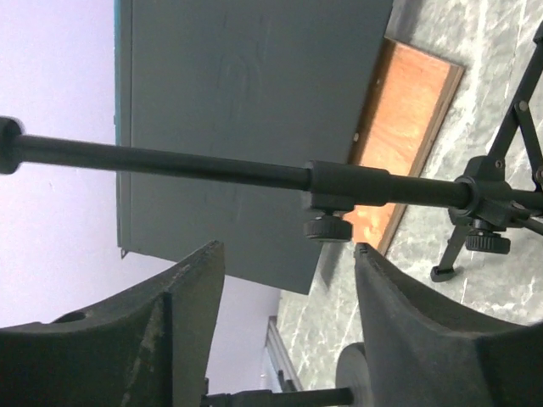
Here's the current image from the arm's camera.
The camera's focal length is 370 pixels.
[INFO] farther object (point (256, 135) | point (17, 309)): Point (17, 309).
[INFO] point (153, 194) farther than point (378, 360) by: 0.409 meters.
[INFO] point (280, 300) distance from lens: 0.782 meters.
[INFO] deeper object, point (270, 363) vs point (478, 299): Point (270, 363).
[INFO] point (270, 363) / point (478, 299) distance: 0.634 meters.
